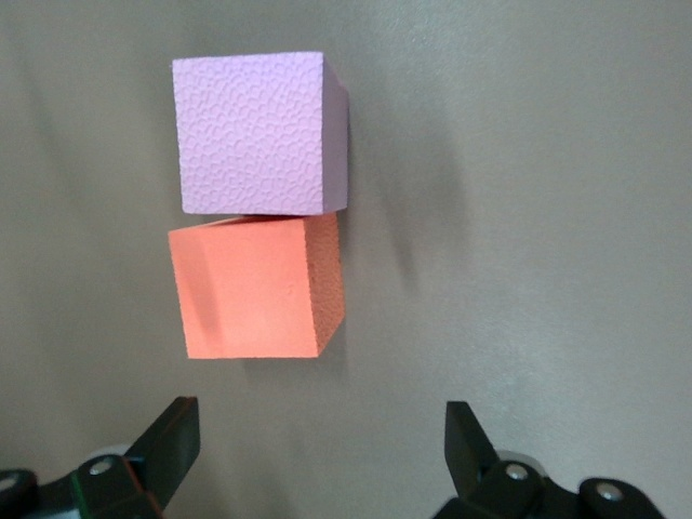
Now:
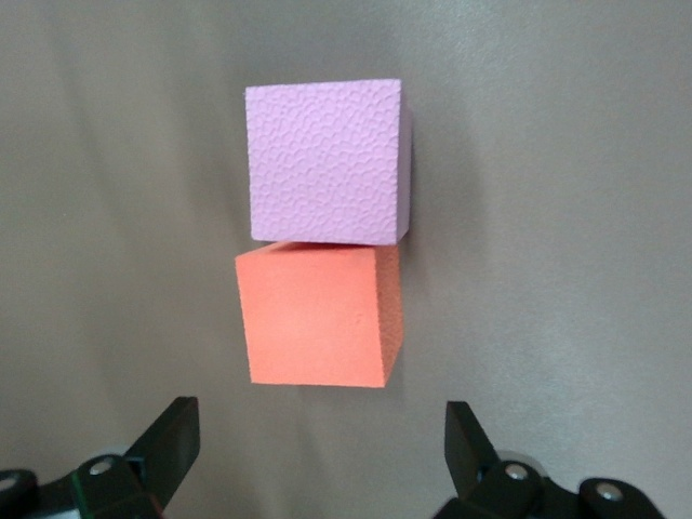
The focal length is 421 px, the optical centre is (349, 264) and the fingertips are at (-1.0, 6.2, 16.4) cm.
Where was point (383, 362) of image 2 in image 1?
[316, 333]
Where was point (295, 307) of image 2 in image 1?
[228, 280]
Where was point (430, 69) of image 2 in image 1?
[364, 50]
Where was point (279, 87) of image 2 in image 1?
[205, 59]
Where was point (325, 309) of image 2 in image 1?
[258, 281]
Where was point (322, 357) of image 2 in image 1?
[256, 329]
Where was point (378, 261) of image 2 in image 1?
[309, 232]
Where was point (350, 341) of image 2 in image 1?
[283, 312]
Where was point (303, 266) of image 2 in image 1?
[234, 239]
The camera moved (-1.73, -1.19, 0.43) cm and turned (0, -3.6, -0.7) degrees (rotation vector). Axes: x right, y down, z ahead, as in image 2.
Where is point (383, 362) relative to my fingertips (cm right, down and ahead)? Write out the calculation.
Same point in image 1: (316, 333)
Lens distortion: small
Without the rotation = (316, 333) rotated by (0, 3.6, 0.7) degrees = (342, 333)
Shift in x = 342 - 383 = -41 px
Pixels from centre = 342 - 349 = -7 px
Depth = (focal length * move right - pixels from centre * move ahead) / shift = (421 * (-1.73) - (-7) * 0.43) / (-41) = (-728.33 - (-3.01)) / (-41) = -725.32 / (-41) = 17.7 cm
Right of the camera = (x - centre x) * depth / focal length = (383 - 349) * 17.7 / 421 = 1.4 cm
Down from the camera = (y - centre y) * depth / focal length = (362 - 264) * 17.7 / 421 = 4.1 cm
Offset = (right, down, depth) - fingertips = (1.4, 4.1, 17.7) - (-1.0, 6.2, 16.4) = (2.4, -2.1, 1.3) cm
Would the fingertips close on that exact spot? no
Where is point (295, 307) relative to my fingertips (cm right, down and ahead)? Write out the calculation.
Same point in image 1: (228, 280)
Lens distortion: small
Without the rotation = (228, 280) rotated by (0, 3.6, 0.7) degrees = (256, 278)
Shift in x = 256 - 295 = -39 px
Pixels from centre = 256 - 349 = -93 px
Depth = (focal length * move right - pixels from centre * move ahead) / shift = (421 * (-1.73) - (-93) * 0.43) / (-39) = (-728.33 - (-39.99)) / (-39) = -688.34 / (-39) = 17.6 cm
Right of the camera = (x - centre x) * depth / focal length = (295 - 349) * 17.6 / 421 = -2.3 cm
Down from the camera = (y - centre y) * depth / focal length = (307 - 264) * 17.6 / 421 = 1.8 cm
Offset = (right, down, depth) - fingertips = (-2.3, 1.8, 17.6) - (-1.0, 6.2, 16.4) = (-1.3, -4.4, 1.2) cm
Would the fingertips close on that exact spot? no
